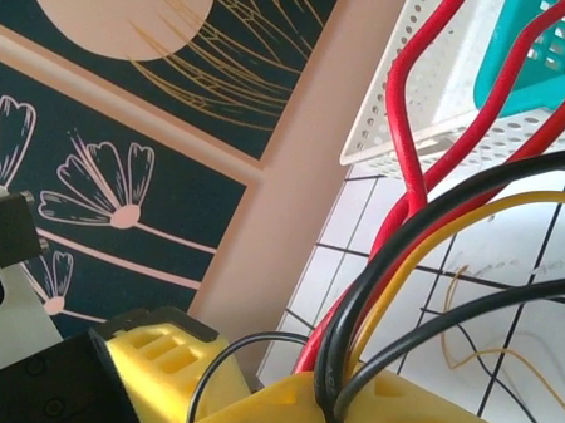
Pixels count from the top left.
**Does pixel (340, 368) appear closer to the camera than pixel (11, 97) in this picture?**
Yes.

**Does pixel (264, 54) appear closer to the camera than pixel (560, 370) in this picture?**
No.

**Does pixel (309, 185) appear closer to the camera than pixel (279, 360) in this picture?**
No.

**Based on this photo, what's the distance between pixel (340, 368) and pixel (279, 360)? No need to be exact.**
About 58 centimetres.

